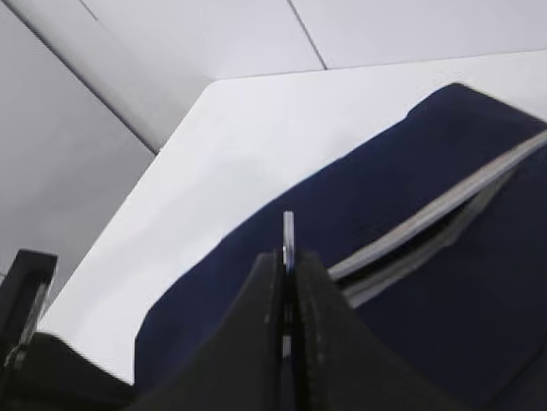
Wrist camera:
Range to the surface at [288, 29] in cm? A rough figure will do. 70
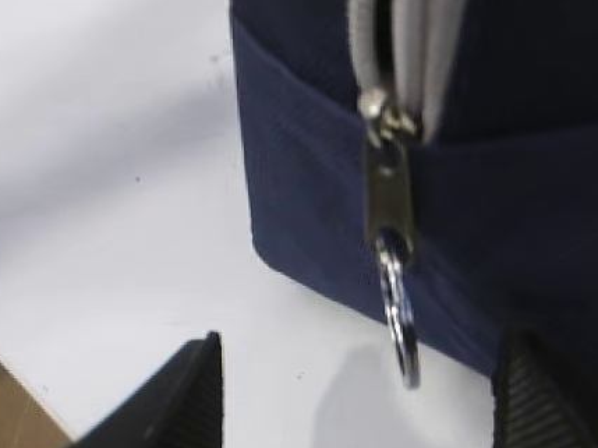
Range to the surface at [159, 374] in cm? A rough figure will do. 10
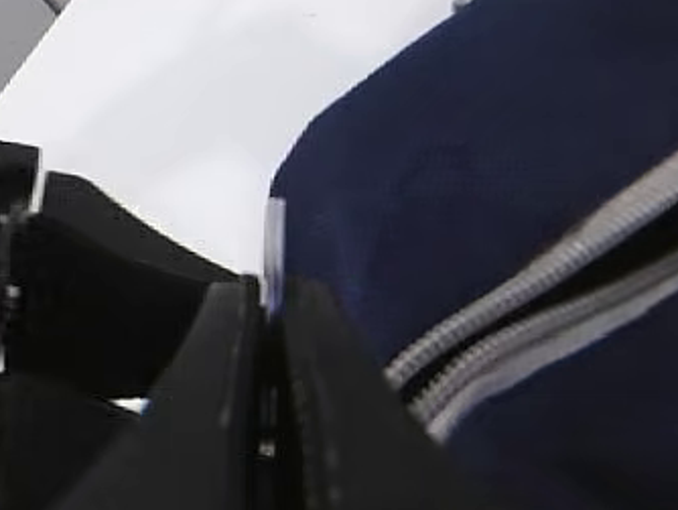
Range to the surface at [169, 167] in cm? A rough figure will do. 62
